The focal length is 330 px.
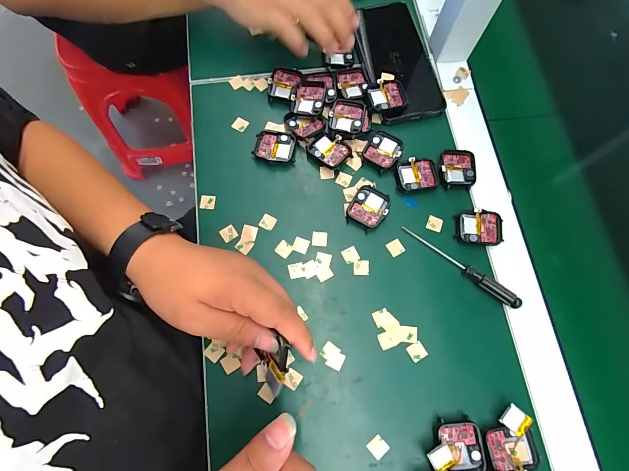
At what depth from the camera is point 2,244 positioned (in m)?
0.186

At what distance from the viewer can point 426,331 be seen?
32.2 cm

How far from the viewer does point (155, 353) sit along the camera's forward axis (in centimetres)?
27.2

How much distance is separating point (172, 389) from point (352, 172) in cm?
28.0

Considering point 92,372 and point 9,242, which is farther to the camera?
point 92,372

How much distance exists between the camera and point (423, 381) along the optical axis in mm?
305

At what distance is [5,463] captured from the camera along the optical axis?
166mm

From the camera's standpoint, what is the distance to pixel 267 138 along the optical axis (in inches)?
14.96

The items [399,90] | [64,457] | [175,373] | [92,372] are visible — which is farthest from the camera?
[399,90]

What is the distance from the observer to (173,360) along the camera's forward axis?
28.4 centimetres

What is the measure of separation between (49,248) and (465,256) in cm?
35.2

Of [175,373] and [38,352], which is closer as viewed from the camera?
[38,352]

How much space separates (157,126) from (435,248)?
1195 millimetres

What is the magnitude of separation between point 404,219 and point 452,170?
0.079 meters

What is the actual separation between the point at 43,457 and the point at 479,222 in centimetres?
39.9

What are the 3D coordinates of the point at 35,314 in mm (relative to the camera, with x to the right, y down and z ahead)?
(-167, 47, 192)

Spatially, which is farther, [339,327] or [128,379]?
[339,327]

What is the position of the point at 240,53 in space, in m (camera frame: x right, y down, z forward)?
(-0.102, -0.248, 0.468)

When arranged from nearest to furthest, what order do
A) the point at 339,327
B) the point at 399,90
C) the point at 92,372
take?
the point at 92,372
the point at 339,327
the point at 399,90

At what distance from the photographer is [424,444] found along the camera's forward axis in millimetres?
285

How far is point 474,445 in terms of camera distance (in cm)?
28.2

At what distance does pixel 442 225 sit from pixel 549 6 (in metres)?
1.320

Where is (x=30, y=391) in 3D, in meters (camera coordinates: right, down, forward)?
(-0.165, 0.091, 0.184)
